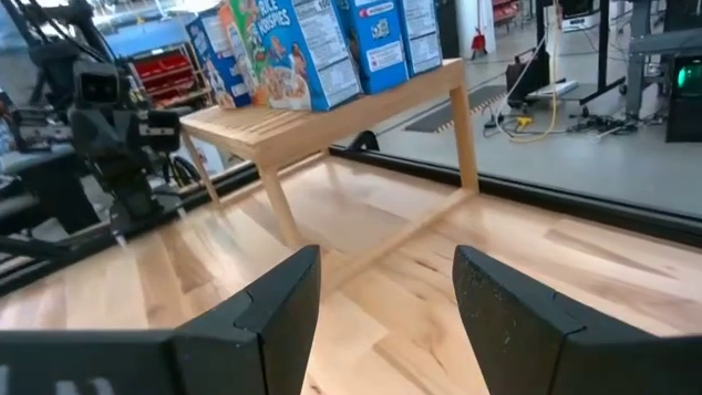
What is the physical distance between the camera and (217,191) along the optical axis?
2.348 feet

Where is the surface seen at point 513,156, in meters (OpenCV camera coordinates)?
(1.159, -0.292, 2.530)

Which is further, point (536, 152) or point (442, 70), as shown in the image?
point (536, 152)

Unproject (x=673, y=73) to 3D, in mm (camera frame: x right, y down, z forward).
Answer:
(1876, -721, 2032)

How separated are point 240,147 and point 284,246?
0.19 metres

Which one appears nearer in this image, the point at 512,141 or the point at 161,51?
the point at 512,141

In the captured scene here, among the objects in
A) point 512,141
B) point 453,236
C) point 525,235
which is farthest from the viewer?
point 512,141

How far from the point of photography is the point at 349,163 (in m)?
0.69

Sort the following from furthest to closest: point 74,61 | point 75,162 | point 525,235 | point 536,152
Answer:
point 536,152
point 75,162
point 74,61
point 525,235

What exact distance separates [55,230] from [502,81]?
4821 millimetres

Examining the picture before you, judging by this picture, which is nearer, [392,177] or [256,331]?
[256,331]

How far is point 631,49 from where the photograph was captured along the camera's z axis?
7.539ft

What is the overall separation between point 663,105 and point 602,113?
0.40m

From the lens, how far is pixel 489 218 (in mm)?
402

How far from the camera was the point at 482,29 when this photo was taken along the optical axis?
493.5 centimetres

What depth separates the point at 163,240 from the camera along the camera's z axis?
0.59m

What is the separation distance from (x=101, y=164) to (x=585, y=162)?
8.085 feet

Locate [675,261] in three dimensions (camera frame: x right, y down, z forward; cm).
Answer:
(25.9, 5.1, 27.8)

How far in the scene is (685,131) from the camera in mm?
2067

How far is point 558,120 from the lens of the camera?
2.90m

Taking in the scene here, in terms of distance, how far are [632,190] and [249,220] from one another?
200.9 centimetres

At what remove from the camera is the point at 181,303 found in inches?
16.23

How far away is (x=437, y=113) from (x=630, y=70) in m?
1.90
